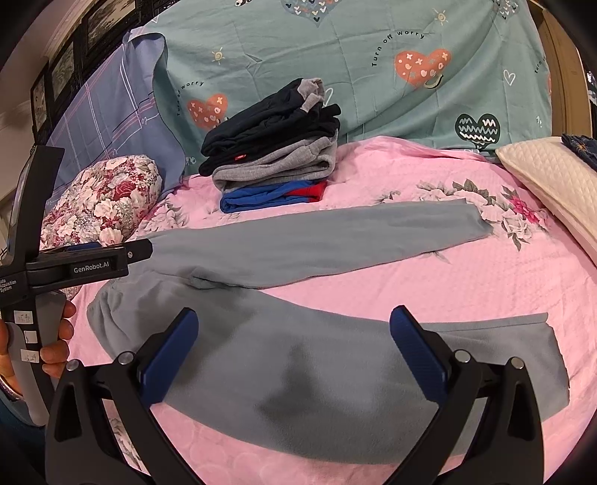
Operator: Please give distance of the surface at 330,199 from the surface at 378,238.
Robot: 13.5 cm or so.
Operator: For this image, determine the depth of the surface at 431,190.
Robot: Looks like 35.0 cm.
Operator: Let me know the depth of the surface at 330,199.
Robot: Maybe 39.6 cm.
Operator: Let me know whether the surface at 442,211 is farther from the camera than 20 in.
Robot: No.
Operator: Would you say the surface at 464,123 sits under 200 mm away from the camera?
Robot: No.
